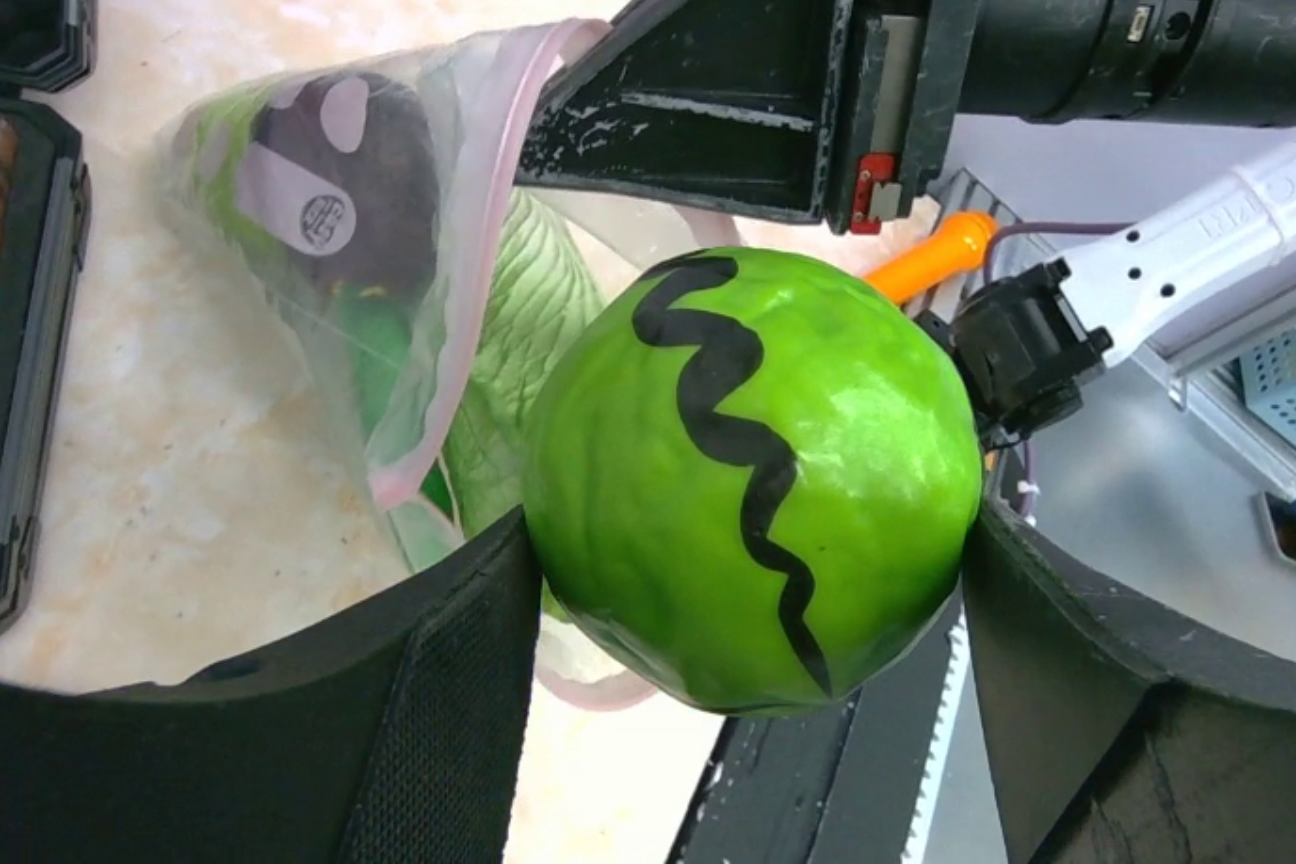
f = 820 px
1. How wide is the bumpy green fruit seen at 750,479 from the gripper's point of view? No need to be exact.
Around 7 cm.
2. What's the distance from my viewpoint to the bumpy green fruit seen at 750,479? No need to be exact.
Around 11 cm.
